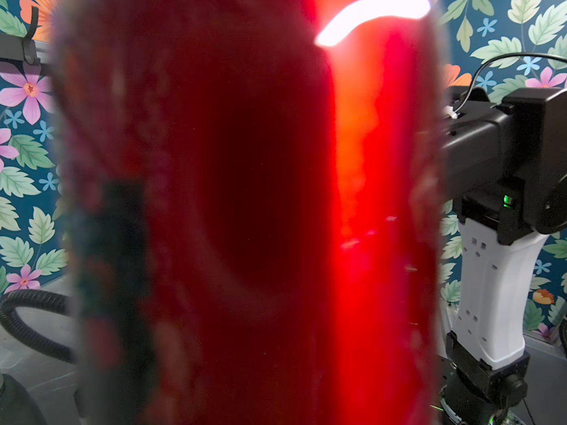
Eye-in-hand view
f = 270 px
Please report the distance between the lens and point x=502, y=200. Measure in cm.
25.1 centimeters

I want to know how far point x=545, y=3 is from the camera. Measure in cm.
49.0 centimeters

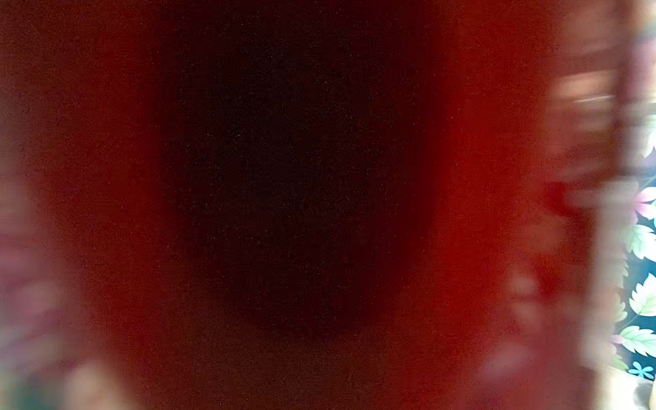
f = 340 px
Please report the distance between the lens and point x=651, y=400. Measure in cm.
43.0 centimeters

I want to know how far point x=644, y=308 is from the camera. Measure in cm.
48.9 centimeters

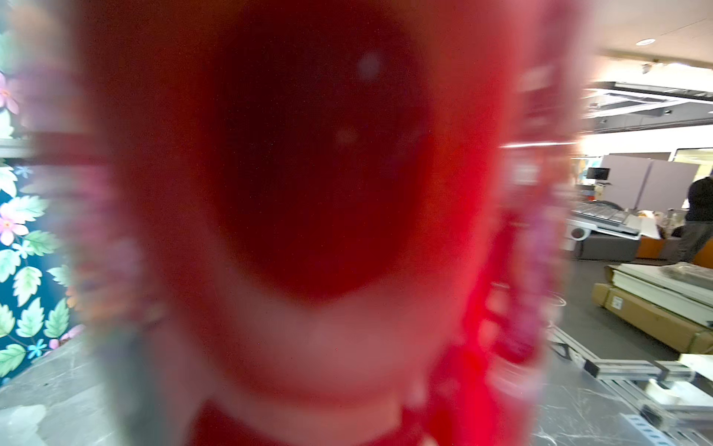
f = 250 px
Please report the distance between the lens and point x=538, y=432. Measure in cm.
47.4 centimeters

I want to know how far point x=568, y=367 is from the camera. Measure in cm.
66.4 centimeters

